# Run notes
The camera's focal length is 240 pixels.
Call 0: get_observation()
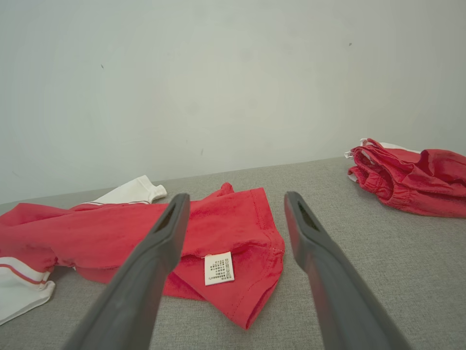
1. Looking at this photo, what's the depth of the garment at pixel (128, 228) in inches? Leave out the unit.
10.5
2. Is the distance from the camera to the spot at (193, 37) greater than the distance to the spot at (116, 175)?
no
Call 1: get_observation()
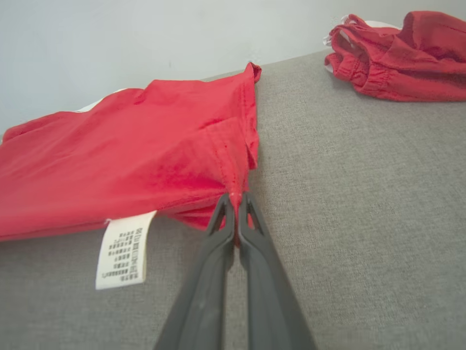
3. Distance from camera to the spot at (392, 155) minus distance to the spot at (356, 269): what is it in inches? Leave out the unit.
1.8
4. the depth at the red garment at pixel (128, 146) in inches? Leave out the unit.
10.2
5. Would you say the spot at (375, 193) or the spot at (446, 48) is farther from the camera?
spot at (446, 48)
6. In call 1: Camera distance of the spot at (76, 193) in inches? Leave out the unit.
8.7
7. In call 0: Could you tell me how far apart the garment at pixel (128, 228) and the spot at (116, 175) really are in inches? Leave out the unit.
19.2
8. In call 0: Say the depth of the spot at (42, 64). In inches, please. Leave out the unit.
22.9
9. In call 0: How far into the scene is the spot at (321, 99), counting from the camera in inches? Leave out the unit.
22.3
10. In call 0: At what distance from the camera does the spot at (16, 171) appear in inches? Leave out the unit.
28.3
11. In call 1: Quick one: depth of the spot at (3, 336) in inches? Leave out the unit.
6.9
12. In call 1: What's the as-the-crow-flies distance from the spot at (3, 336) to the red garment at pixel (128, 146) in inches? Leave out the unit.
7.2
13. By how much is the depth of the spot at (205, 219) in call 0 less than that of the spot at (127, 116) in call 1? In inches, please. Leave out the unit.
1.8
